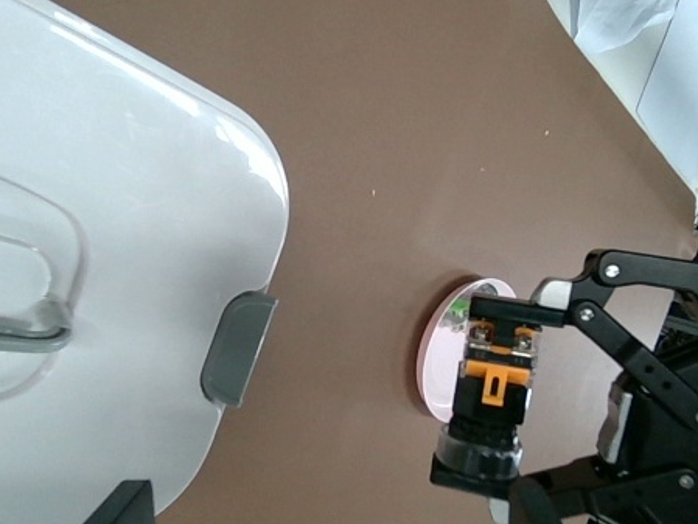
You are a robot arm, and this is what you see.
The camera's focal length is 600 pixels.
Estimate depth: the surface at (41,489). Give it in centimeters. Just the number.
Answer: 28.1
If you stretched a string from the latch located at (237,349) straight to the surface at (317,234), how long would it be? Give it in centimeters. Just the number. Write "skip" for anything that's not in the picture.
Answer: 23.2
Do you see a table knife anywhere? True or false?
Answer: false
